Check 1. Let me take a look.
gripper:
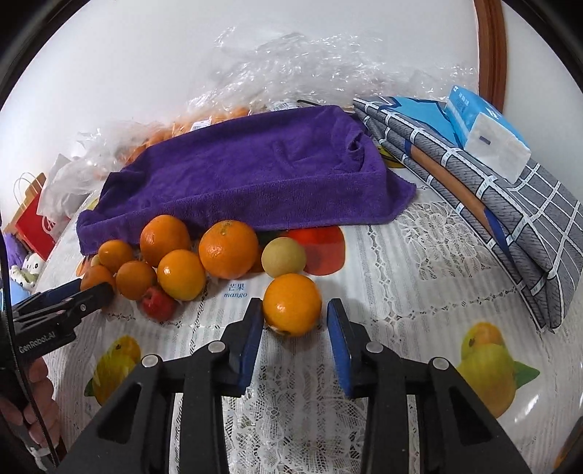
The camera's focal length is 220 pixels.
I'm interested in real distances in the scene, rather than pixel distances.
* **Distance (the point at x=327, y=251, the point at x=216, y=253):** 75 millimeters
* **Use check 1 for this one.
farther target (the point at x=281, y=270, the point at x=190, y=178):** The point at x=190, y=178
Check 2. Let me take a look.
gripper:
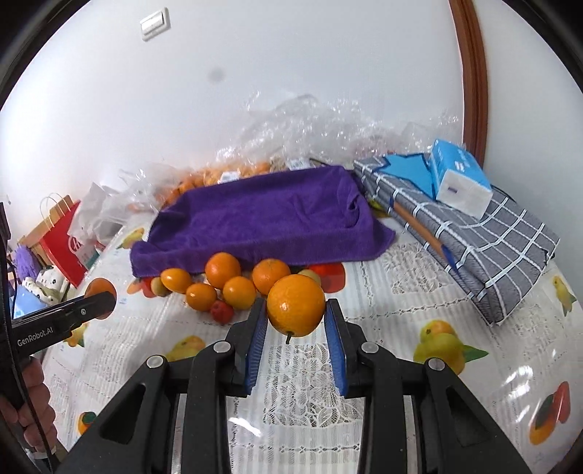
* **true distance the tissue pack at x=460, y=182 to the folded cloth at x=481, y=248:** 102 millimeters
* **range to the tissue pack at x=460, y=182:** 243 millimeters
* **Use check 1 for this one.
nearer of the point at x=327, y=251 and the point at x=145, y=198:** The point at x=327, y=251
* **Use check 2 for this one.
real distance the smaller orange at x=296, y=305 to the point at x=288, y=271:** 128 millimeters
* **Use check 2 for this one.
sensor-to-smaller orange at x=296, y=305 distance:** 108 millimeters
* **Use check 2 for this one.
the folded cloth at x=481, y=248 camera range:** 200 millimeters
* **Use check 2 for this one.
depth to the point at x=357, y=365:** 69 millimeters
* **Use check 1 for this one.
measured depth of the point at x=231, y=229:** 141 millimeters
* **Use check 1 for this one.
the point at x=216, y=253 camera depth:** 134 millimeters
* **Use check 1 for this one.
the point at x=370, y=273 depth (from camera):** 140 millimeters
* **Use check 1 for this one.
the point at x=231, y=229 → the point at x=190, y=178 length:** 164 millimeters
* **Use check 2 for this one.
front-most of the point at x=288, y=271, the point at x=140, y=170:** The point at x=288, y=271
